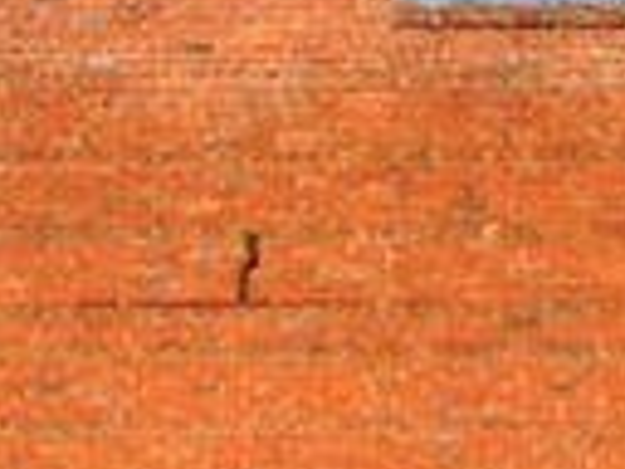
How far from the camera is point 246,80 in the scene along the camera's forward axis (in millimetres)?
17873

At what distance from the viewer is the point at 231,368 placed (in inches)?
701

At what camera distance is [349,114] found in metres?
17.8

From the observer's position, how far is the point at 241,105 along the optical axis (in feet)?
58.6

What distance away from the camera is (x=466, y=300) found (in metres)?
17.6

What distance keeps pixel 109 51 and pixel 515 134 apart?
7.09 feet

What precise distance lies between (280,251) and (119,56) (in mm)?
1324

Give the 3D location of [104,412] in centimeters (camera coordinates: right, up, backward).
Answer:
(-106, -92, -1790)

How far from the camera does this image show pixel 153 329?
17.9 metres

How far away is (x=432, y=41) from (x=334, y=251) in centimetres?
120

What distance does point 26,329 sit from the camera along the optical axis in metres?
18.0

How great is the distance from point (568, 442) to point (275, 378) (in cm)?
155

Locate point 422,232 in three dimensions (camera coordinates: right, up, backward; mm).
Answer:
(565, 13, -17642)

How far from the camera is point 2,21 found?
1816 centimetres

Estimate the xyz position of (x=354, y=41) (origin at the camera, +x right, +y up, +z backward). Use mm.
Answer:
(219, 998, -17797)

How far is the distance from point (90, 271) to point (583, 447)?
272 centimetres

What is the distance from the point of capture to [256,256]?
17.8 meters
